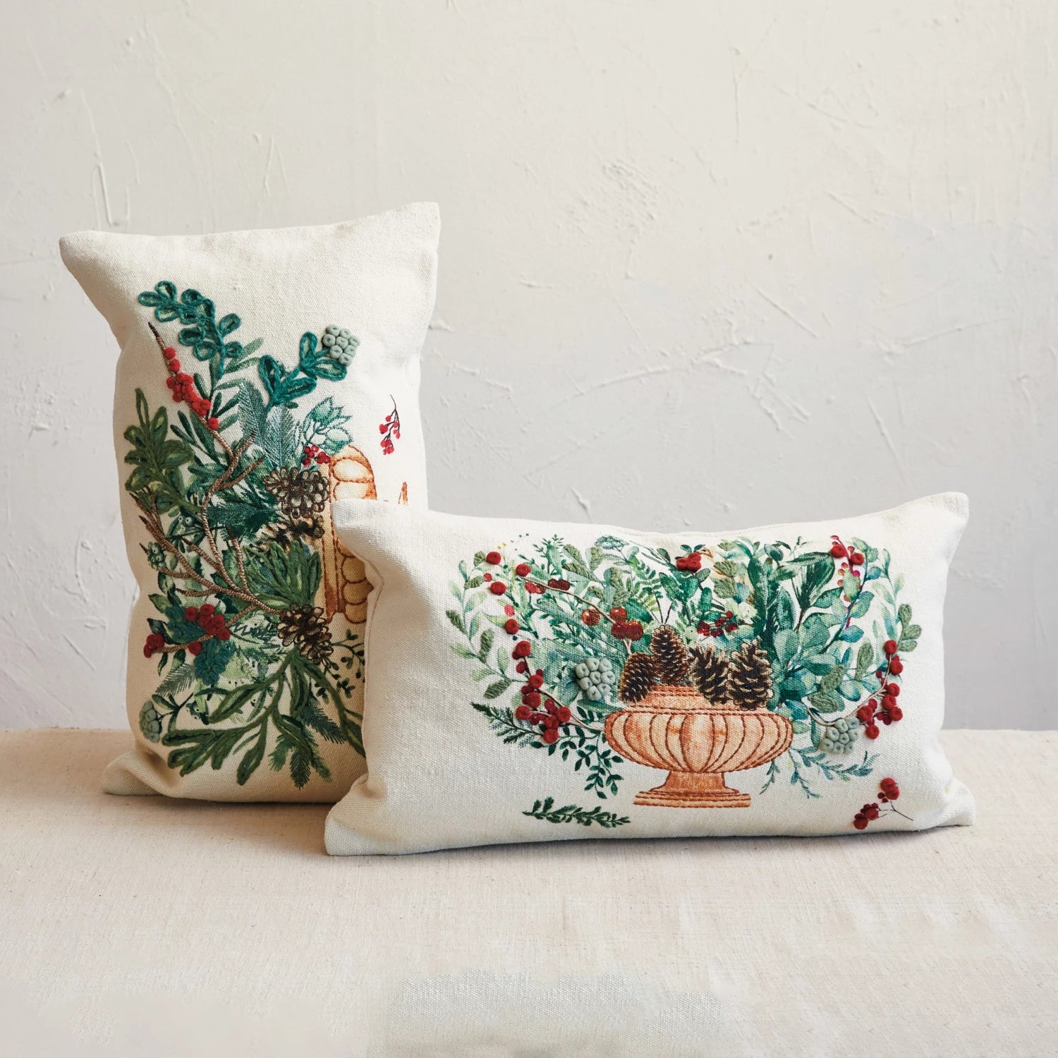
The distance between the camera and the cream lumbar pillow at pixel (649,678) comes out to 1.60 m.
